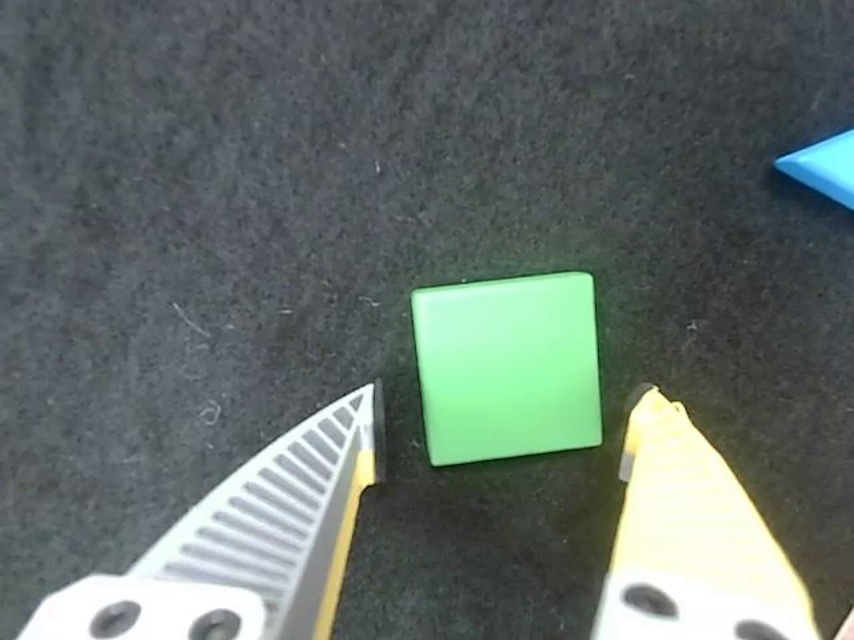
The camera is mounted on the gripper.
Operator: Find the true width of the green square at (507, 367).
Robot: 3.8 centimeters
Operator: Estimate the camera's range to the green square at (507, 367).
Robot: 12.7 centimeters
